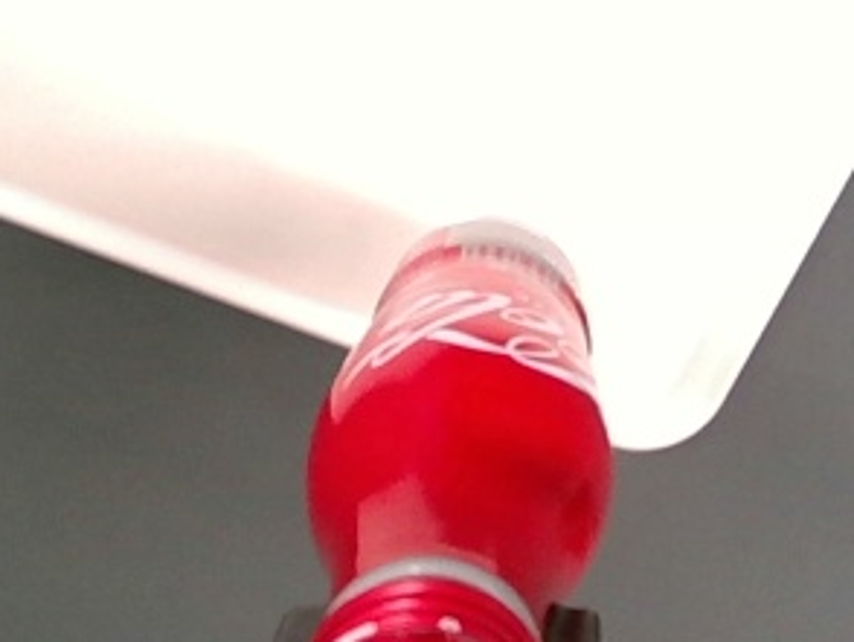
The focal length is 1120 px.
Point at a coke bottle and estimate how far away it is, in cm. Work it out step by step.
Location: (454, 408)
Edges: (318, 541), (587, 561)
Size in pixels = √((587 − 318)² + (561 − 541)²) = 270 px
Actual size ≈ 4.2 cm
Distance = focal length × actual size / size in pixels = 1120 × 4.2 / 270 = 17.4 cm
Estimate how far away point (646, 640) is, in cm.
50.8
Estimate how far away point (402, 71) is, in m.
0.407
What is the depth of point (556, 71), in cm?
41.2
